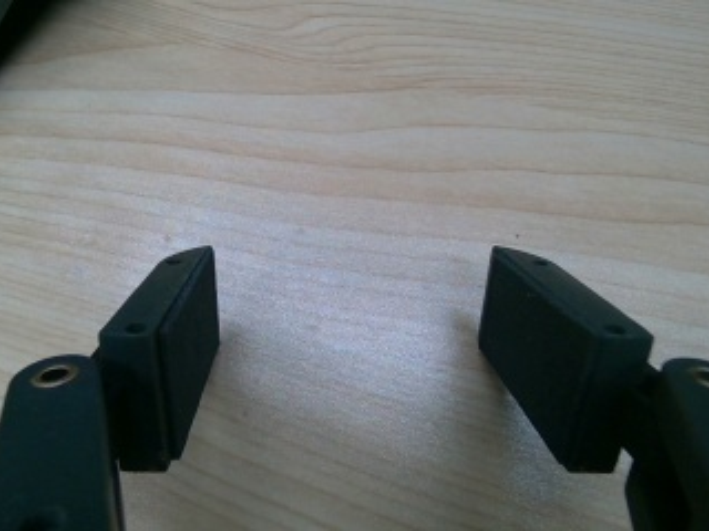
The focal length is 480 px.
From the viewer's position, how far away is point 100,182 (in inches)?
4.86

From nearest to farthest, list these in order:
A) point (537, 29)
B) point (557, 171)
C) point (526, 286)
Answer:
1. point (526, 286)
2. point (557, 171)
3. point (537, 29)

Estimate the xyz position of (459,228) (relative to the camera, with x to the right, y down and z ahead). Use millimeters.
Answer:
(26, -9, 123)

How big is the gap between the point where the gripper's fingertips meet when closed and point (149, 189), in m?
0.060

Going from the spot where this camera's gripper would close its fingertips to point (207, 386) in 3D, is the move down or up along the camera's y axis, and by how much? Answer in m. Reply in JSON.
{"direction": "down", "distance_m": 0.019}

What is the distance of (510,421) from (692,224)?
7.3cm

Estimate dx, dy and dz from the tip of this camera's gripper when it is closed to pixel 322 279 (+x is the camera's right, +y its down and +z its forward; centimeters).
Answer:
(-0.6, -0.3, 0.0)

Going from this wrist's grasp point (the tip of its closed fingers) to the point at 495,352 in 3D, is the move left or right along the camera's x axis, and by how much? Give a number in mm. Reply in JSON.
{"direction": "right", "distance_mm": 29}

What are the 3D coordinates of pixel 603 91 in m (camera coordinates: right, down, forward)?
(0.074, -0.052, 0.150)

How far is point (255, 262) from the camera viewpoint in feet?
0.375

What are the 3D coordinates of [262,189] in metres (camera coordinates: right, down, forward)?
(-0.024, -0.020, 0.125)

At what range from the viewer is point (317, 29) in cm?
15.9

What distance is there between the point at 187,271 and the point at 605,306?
2.58 inches

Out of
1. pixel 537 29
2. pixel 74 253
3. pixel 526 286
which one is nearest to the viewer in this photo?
pixel 526 286

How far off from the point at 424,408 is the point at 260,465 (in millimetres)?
35

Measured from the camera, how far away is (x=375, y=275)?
11.4 cm

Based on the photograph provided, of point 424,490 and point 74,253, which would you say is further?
point 74,253

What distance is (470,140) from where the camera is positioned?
0.138 meters

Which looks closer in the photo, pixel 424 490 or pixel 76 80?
pixel 424 490

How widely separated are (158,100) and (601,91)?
13.3cm

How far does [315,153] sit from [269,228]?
2.7 centimetres

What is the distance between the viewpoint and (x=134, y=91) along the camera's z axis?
0.141 m

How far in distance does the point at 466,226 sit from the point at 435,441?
0.053 metres

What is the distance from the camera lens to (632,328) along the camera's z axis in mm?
69

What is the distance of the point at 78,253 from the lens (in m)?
0.112

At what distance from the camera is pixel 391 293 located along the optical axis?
0.369ft

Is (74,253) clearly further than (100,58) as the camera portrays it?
No
